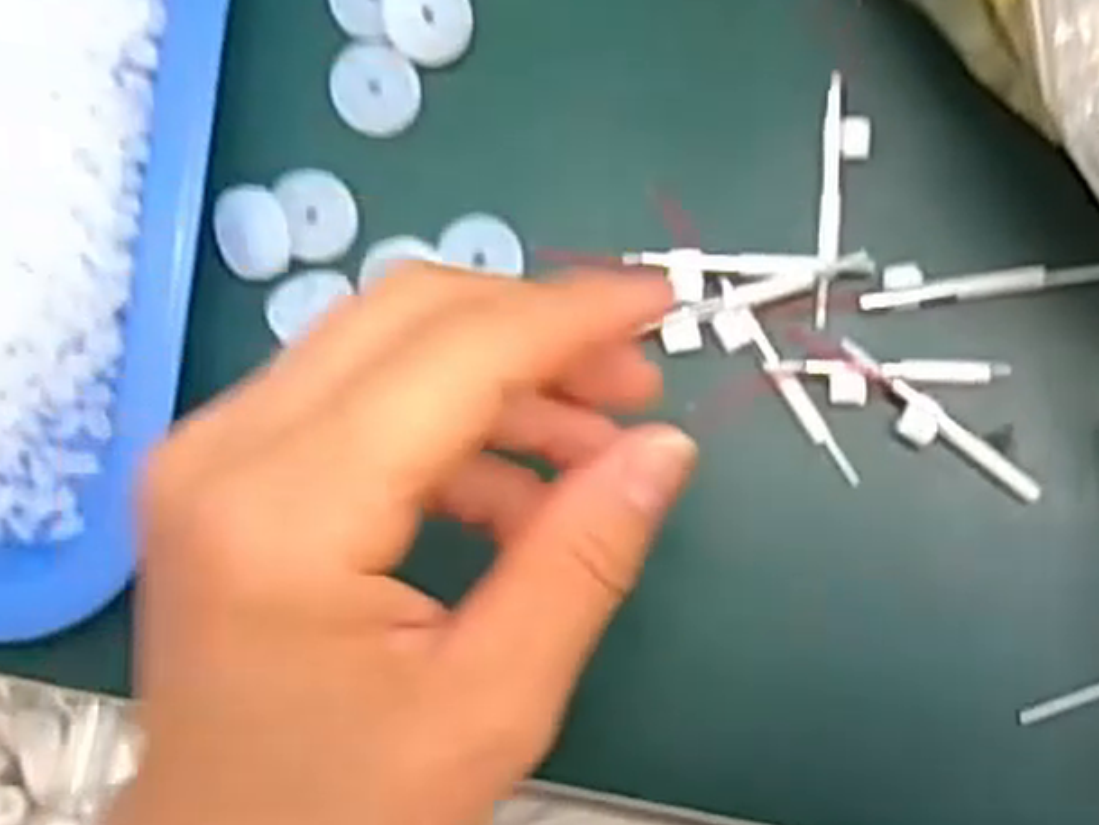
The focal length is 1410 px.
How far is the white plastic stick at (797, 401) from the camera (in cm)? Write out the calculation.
Edge pixels: (715, 311), (859, 476)
True size ≈ 5.3 cm
Apparent size = √((859 - 715)² + (476 - 311)²) = 219 px
Distance = focal length × true size / apparent size = 1410 × 5.3 / 219 = 34.1 cm
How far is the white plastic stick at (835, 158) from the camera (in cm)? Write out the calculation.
Edge pixels: (835, 70), (821, 331)
True size ≈ 6.3 cm
Apparent size = √((835 - 821)² + (331 - 70)²) = 261 px
Distance = focal length × true size / apparent size = 1410 × 6.3 / 261 = 34.0 cm
